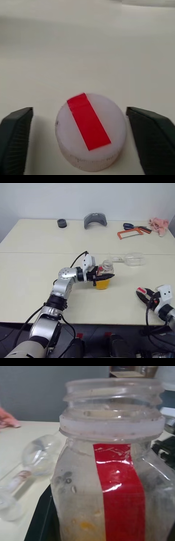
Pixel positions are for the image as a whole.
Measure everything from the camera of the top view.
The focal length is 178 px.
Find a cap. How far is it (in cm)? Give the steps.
Location: (91, 130)
Endpoints: (72, 165), (106, 97)
Size in the image = √((106 − 72)² + (165 − 97)²) = 76 px
Actual size ≈ 3.9 cm
Distance = focal length × actual size ÷ size in the image = 178 × 3.9 ÷ 76 = 9.1 cm
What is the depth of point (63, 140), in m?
0.085
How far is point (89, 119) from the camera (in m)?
0.087
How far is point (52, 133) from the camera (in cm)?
10.4
